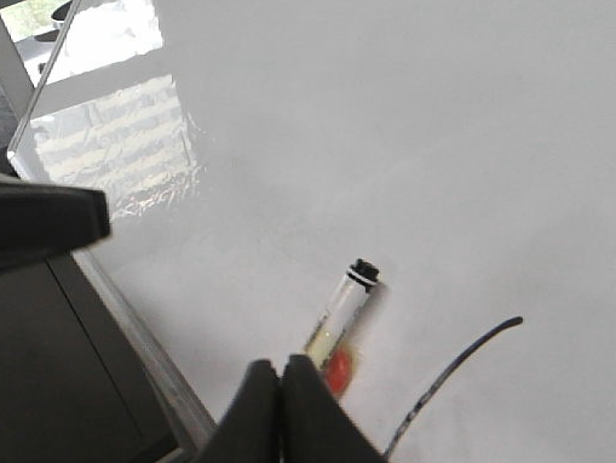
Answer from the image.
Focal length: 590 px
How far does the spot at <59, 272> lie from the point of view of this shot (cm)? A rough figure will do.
98 cm

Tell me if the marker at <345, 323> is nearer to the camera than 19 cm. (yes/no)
no

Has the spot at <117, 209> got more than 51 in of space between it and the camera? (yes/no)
no

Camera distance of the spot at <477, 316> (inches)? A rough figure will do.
11 in

